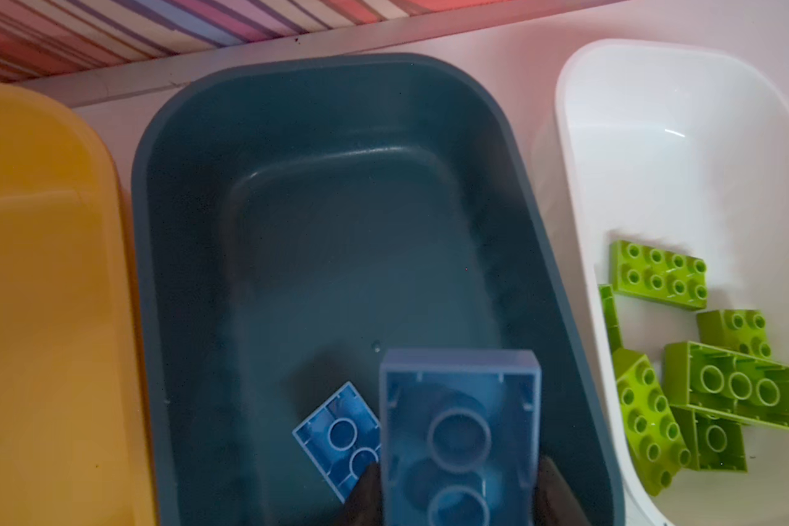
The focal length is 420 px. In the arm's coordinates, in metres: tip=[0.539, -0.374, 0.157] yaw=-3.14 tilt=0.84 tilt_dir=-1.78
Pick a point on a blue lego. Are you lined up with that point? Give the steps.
Blue lego: pixel (338, 434)
Where the gripper would land if it went straight down: (447, 492)
Gap right in the picture ≈ -0.026 m
Gap up in the picture ≈ 0.008 m
Picture right, in the arm's axes = (cos(yaw), sin(yaw)) = (cos(-3.14), sin(-3.14)) = (-1.000, -0.002)
Picture up, in the arm's axes = (-sin(yaw), cos(yaw)) = (0.002, -1.000)
Move = gap right × picture right + gap up × picture up = -0.026 × (-1.000, -0.002) + 0.008 × (0.002, -1.000) = (0.026, -0.008) m
Target = tip + move = (0.539, -0.374) + (0.026, -0.008) = (0.565, -0.382) m
Distance to move = √(0.026² + (-0.008)²) = 0.027 m
Lined up (within 0.02 m)? 0.027 ≥ 0.02, so no
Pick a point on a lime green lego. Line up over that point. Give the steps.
Lime green lego: pixel (655, 275)
Where the gripper would land if it went straight down: (447, 492)
Gap right in the picture ≈ 0.158 m
Gap up in the picture ≈ 0.092 m
Picture right, in the arm's axes = (cos(yaw), sin(yaw)) = (cos(-3.14), sin(-3.14)) = (-1.000, -0.002)
Picture up, in the arm's axes = (-sin(yaw), cos(yaw)) = (0.002, -1.000)
Move = gap right × picture right + gap up × picture up = 0.158 × (-1.000, -0.002) + 0.092 × (0.002, -1.000) = (-0.158, -0.092) m
Target = tip + move = (0.539, -0.374) + (-0.158, -0.092) = (0.381, -0.466) m
Distance to move = √((-0.158)² + (-0.092)²) = 0.183 m
Lined up before the move (within 0.02 m)? 0.183 ≥ 0.02, so no
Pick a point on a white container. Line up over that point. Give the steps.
White container: pixel (688, 172)
Where the gripper would land if it went straight down: (447, 492)
Gap right in the picture ≈ 0.209 m
Gap up in the picture ≈ 0.171 m
Picture right, in the arm's axes = (cos(yaw), sin(yaw)) = (cos(-3.14), sin(-3.14)) = (-1.000, -0.002)
Picture up, in the arm's axes = (-sin(yaw), cos(yaw)) = (0.002, -1.000)
Move = gap right × picture right + gap up × picture up = 0.209 × (-1.000, -0.002) + 0.171 × (0.002, -1.000) = (-0.209, -0.171) m
Target = tip + move = (0.539, -0.374) + (-0.209, -0.171) = (0.330, -0.545) m
Distance to move = √((-0.209)² + (-0.171)²) = 0.270 m
Lined up before the move (within 0.02 m)? 0.270 ≥ 0.02, so no
